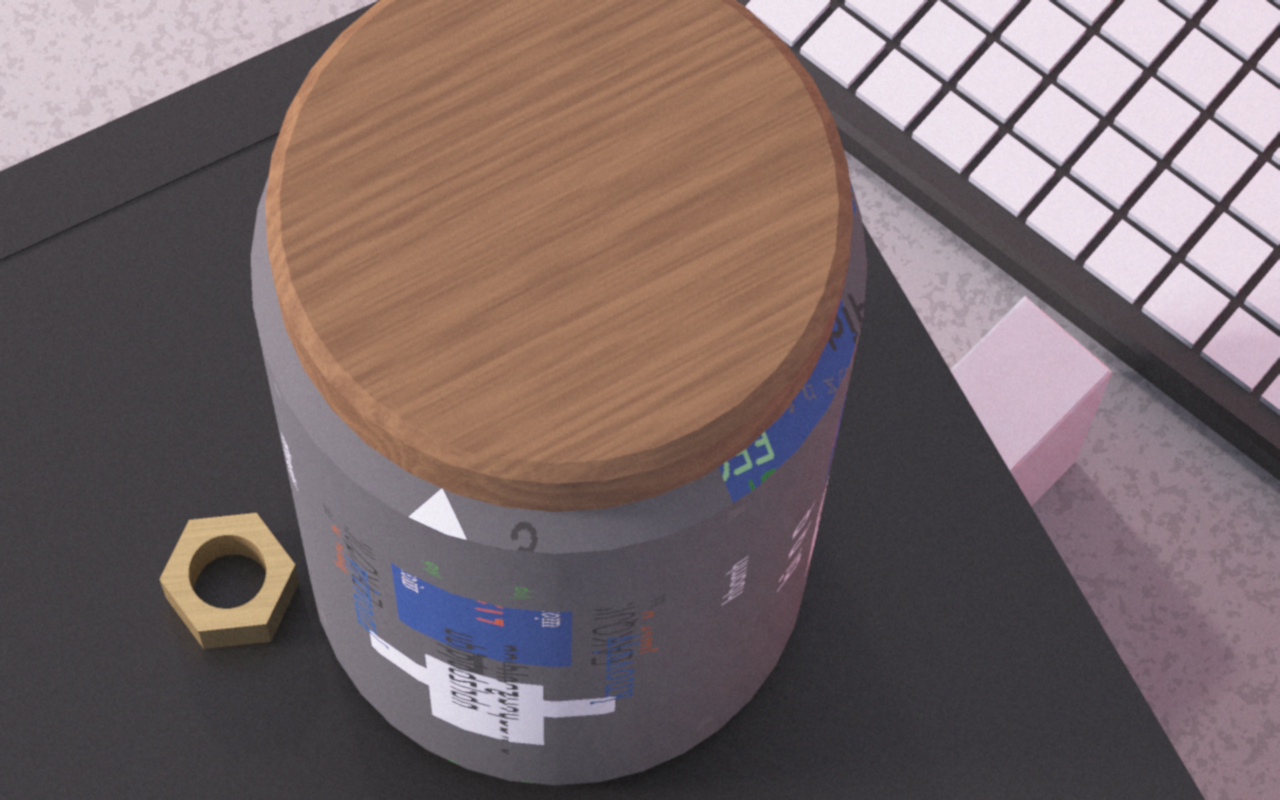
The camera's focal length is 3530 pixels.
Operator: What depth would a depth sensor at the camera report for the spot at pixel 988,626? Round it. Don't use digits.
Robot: twenty-three inches
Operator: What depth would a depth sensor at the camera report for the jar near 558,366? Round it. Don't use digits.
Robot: eighteen inches
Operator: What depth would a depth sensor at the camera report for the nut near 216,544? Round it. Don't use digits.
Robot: twenty-three inches
